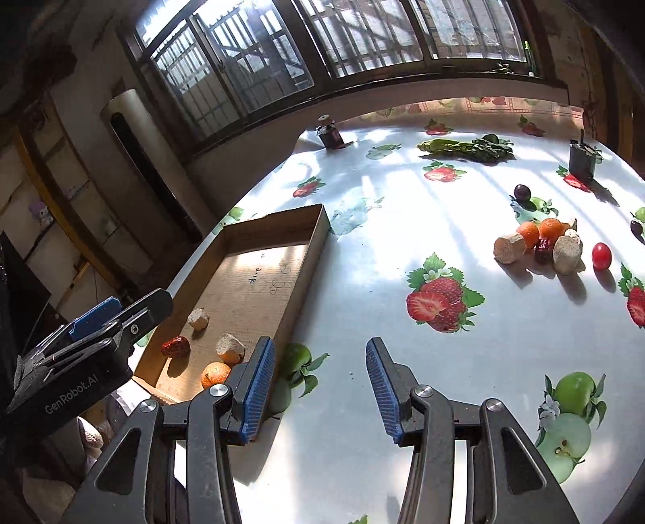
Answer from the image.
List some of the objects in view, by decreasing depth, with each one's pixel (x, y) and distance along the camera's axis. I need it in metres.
- cardboard box: [252, 281]; 0.324 m
- green leafy vegetable: [489, 148]; 0.315 m
- beige root vegetable piece: [198, 319]; 0.290 m
- dried red date: [179, 346]; 0.266 m
- beige root vegetable piece: [229, 349]; 0.228 m
- orange fruit: [217, 373]; 0.206 m
- beige root vegetable piece: [508, 249]; 0.183 m

